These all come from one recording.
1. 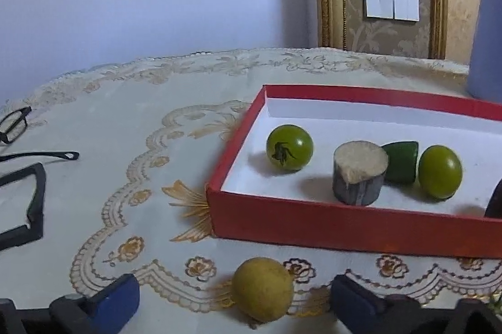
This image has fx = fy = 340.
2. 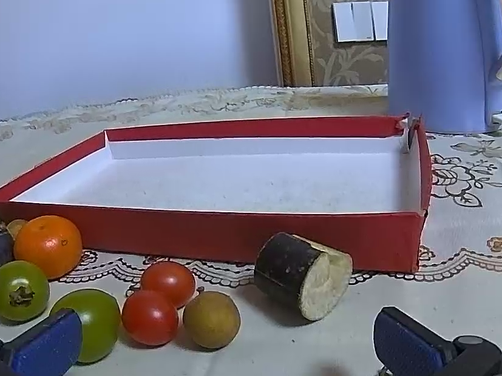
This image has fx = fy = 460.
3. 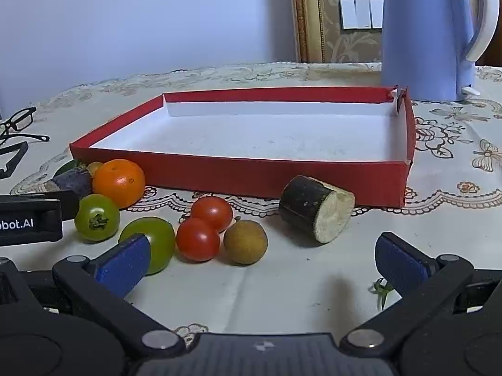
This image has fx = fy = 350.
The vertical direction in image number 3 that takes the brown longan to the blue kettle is up.
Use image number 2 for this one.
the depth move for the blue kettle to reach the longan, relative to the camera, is closer
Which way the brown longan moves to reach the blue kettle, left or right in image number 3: right.
